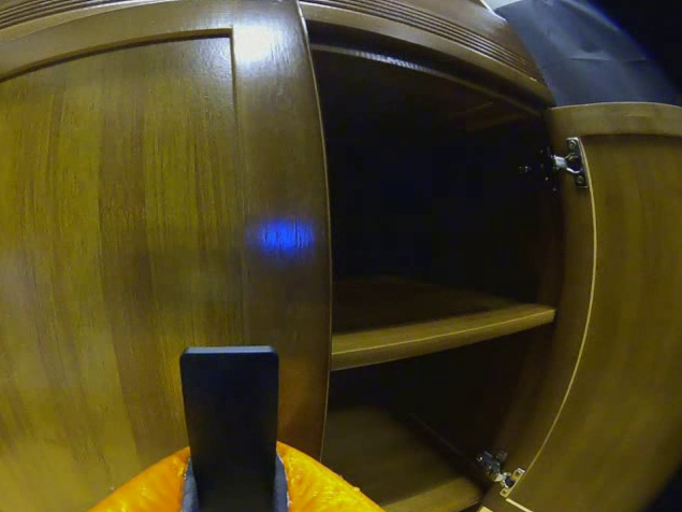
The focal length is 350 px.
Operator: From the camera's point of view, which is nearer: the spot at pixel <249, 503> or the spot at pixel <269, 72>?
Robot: The spot at pixel <249, 503>
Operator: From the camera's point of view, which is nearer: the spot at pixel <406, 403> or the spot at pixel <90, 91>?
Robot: The spot at pixel <90, 91>
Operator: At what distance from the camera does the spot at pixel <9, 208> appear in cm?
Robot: About 8.5 cm
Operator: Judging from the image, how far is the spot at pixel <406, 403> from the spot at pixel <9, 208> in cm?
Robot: About 59.6 cm
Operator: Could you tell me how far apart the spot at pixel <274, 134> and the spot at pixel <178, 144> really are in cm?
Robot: About 3.5 cm
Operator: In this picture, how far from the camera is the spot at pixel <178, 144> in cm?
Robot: About 10.9 cm
